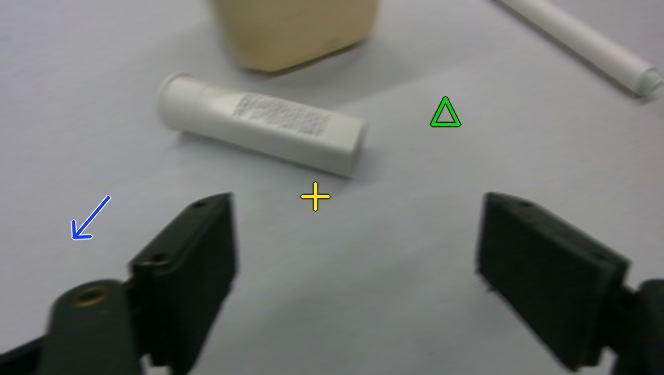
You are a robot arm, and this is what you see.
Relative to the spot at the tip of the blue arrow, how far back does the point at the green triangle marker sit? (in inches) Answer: Roughly 1.1in
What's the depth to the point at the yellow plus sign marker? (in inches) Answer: Roughly 5.8in
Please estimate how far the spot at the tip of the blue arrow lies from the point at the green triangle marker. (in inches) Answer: Roughly 6.9in
